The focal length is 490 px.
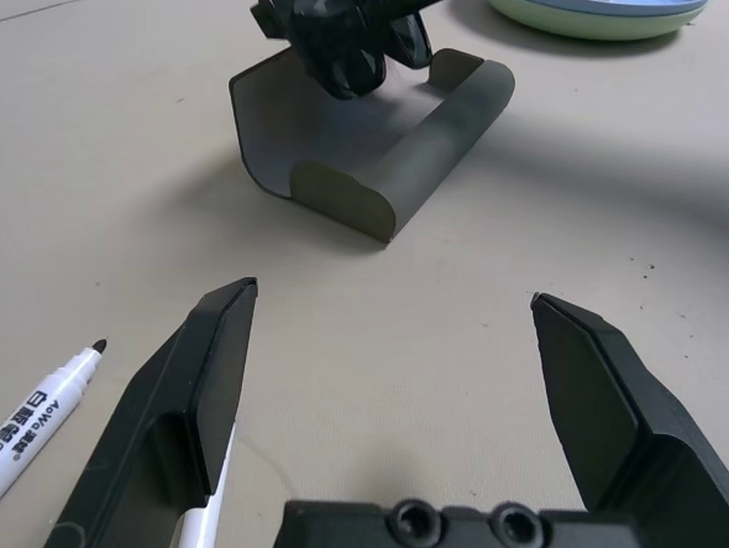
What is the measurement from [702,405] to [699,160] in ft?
0.58

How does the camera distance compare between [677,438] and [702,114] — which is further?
[702,114]

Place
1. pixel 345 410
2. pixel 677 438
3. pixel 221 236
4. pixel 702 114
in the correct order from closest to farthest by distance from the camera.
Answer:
pixel 677 438
pixel 345 410
pixel 221 236
pixel 702 114

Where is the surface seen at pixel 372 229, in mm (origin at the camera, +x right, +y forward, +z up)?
(4, 227, 21)

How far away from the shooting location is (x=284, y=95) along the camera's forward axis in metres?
0.26

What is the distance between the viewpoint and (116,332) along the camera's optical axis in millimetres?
180

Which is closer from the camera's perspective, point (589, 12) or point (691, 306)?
point (691, 306)

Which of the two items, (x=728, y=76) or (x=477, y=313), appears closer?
(x=477, y=313)

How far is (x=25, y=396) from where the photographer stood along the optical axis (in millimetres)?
161

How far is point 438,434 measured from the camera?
0.16 m

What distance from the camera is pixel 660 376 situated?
181 mm

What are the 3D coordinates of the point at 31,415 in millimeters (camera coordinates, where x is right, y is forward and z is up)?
(-104, 148, -44)

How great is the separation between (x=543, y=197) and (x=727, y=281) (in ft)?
0.29

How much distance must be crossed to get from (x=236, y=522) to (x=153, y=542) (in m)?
0.07

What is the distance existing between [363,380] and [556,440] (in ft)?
0.22

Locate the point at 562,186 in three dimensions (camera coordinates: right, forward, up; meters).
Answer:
(0.105, 0.261, 0.046)

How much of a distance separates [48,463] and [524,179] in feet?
0.80

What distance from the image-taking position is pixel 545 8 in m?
0.39

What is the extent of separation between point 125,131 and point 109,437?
9.93 inches

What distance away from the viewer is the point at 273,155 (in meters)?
0.26

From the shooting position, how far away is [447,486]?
15.0 cm

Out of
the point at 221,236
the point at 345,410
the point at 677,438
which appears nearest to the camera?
the point at 677,438

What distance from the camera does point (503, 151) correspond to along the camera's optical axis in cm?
28.8
